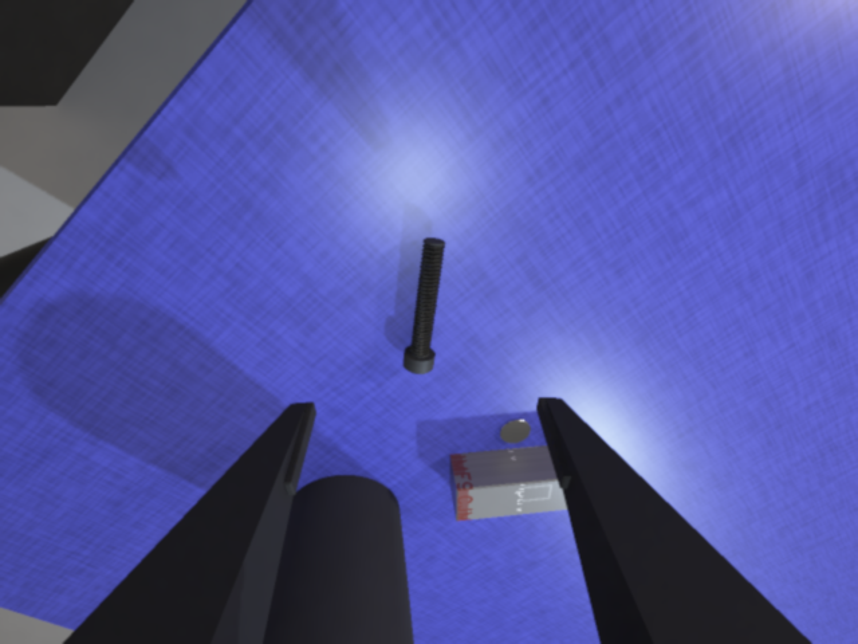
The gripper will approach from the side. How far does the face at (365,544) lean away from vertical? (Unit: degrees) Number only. 3
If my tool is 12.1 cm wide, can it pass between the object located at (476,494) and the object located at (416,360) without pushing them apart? no
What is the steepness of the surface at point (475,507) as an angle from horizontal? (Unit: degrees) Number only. 0
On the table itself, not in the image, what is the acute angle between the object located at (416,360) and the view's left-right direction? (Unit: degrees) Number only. 83
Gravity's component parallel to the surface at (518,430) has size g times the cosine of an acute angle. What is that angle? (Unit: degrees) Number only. 90
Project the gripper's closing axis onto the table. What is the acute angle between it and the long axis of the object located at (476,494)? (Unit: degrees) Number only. 1
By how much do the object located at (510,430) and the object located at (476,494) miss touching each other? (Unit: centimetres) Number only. 0.5
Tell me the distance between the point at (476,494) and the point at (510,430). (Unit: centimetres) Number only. 4.1
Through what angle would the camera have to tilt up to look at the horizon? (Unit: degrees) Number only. 61
